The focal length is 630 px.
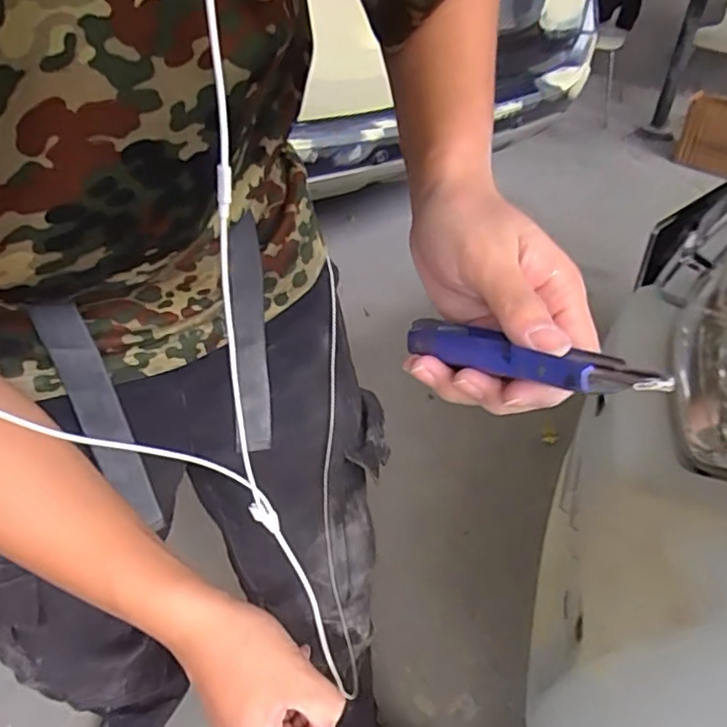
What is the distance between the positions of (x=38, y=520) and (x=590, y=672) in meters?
0.348

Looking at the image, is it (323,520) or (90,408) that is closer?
(90,408)

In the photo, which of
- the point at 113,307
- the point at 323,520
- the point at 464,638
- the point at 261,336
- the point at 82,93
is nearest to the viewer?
the point at 82,93

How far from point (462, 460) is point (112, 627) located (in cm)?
99.2

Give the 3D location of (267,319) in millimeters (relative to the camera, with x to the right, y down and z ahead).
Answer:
(-84, -39, 553)

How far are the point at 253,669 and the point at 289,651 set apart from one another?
0.023 meters

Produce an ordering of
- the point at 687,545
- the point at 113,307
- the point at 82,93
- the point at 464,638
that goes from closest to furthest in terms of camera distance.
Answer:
the point at 82,93 < the point at 687,545 < the point at 113,307 < the point at 464,638

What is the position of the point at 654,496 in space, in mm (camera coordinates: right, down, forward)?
(184, 84, 398)

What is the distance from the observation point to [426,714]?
3.255 ft

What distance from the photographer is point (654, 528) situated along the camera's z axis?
37.7 cm

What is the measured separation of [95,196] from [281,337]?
0.899 ft

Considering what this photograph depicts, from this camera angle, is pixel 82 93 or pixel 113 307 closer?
pixel 82 93

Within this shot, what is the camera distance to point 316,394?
23.76 inches

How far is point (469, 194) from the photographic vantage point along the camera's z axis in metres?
0.310

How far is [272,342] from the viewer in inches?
22.13

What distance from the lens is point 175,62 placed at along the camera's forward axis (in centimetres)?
27.0

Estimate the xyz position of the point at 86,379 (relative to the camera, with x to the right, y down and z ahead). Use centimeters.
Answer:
(-20.8, 1.2, 47.5)

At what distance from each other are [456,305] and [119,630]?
20.67 inches

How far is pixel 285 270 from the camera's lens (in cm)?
54.9

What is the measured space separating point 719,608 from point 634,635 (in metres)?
0.061

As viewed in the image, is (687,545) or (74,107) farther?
(687,545)

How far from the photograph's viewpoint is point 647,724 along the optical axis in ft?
1.140

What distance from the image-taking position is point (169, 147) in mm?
304
